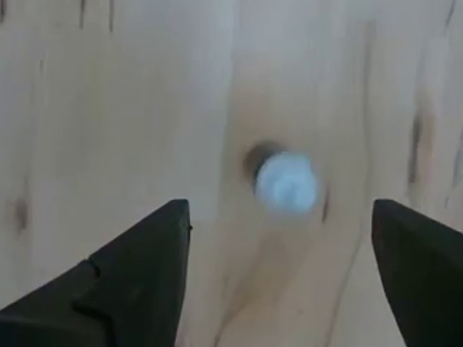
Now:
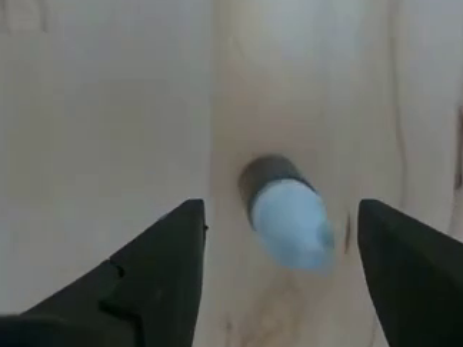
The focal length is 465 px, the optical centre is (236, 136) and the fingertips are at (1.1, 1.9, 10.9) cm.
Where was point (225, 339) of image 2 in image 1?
[221, 290]
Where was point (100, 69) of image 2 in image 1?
[148, 64]
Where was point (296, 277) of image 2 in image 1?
[284, 239]
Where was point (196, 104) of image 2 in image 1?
[216, 98]
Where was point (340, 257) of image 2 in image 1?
[319, 225]
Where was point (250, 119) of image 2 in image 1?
[256, 113]
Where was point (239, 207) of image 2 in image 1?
[244, 180]
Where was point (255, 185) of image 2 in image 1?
[257, 163]
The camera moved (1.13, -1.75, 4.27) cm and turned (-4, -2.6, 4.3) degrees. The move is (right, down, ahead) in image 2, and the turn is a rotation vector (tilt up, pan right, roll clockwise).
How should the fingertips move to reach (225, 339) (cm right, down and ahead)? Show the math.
Match in image 1: (221, 290)
Lens distortion: small
Corrected for the turn = (221, 290) rotated by (4, 2.6, -4.3) degrees = (252, 255)
Parallax in y = 255 − 339 = -84 px
Pixels from centre = 255 − 136 = 119 px
Depth = (focal length × move down − pixels from centre × move ahead) / parallax = (465 × (-1.75) − 119 × 4.27) / (-84) = (-813.75 − 508.13) / (-84) = -1321.88 / (-84) = 15.7 cm
Right of the camera = (x − centre x) × depth / focal length = (225 − 236) × 15.7 / 465 = -0.4 cm
Down from the camera = (y − centre y) × depth / focal length = (339 − 136) × 15.7 / 465 = 6.9 cm
From the fingertips = (right, down, depth) − fingertips = (-0.4, 6.9, 15.7) − (1.1, 1.9, 10.9) = (-1.5, 5.0, 4.8) cm
If I closed now, would that point be between the fingertips? no
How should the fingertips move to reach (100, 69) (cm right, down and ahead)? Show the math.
Match in image 1: (148, 64)
Lens distortion: small
Corrected for the turn = (148, 64) rotated by (4, 2.6, -4.3) degrees = (162, 37)
Parallax in x = 162 − 100 = 62 px
Pixels from centre = 162 − 236 = -74 px
Depth = (focal length × move right − pixels from centre × move ahead) / parallax = (465 × 1.13 − (-74) × 4.27) / 62 = (525.45 − (-315.98)) / 62 = 841.43 / 62 = 13.6 cm
Right of the camera = (x − centre x) × depth / focal length = (100 − 236) × 13.6 / 465 = -4.0 cm
Down from the camera = (y − centre y) × depth / focal length = (69 − 136) × 13.6 / 465 = -2.0 cm
From the fingertips = (right, down, depth) − fingertips = (-4.0, -2.0, 13.6) − (1.1, 1.9, 10.9) = (-5.1, -3.9, 2.7) cm
If I closed now, would that point be between the fingertips? no
